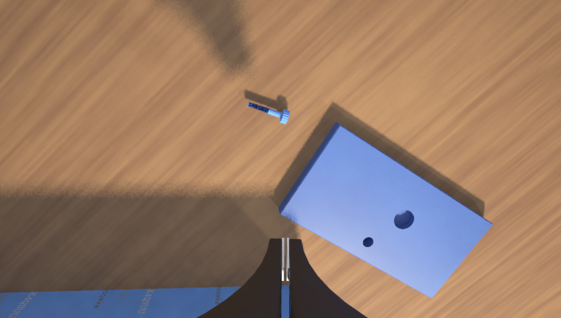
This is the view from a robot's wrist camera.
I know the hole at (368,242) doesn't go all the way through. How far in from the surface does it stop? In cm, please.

0.7 centimeters

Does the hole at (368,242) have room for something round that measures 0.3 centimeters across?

yes

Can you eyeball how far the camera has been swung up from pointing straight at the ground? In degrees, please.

17 degrees

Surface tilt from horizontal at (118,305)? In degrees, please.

90 degrees

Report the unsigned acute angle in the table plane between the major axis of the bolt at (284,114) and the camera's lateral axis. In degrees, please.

20 degrees

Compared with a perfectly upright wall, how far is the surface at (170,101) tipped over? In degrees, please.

90 degrees

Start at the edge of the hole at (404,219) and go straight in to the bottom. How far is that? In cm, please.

0.6 centimeters

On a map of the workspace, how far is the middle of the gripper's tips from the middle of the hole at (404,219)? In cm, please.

7.3 centimeters

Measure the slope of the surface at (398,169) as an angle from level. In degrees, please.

1 degree

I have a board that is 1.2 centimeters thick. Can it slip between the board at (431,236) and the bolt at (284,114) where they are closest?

yes

